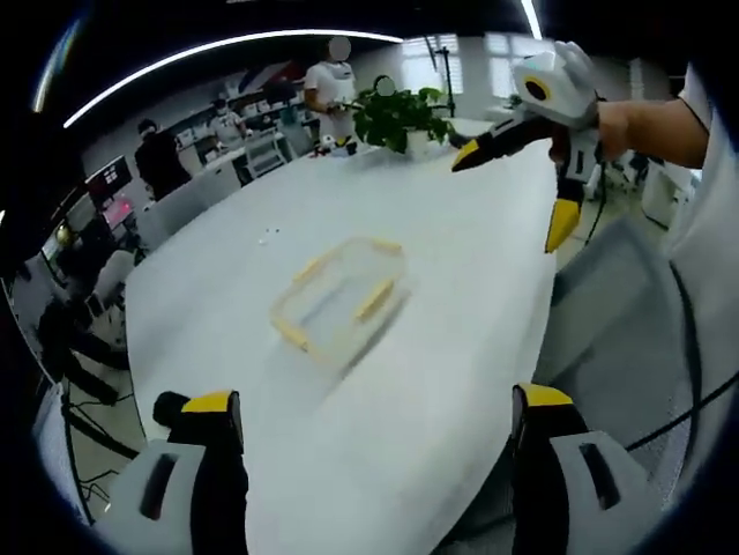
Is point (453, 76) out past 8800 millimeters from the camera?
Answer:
No
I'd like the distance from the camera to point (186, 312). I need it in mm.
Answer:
Roughly 395 millimeters.
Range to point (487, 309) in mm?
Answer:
It's about 317 millimeters away.
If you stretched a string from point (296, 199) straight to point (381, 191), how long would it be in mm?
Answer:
roughly 266 millimeters
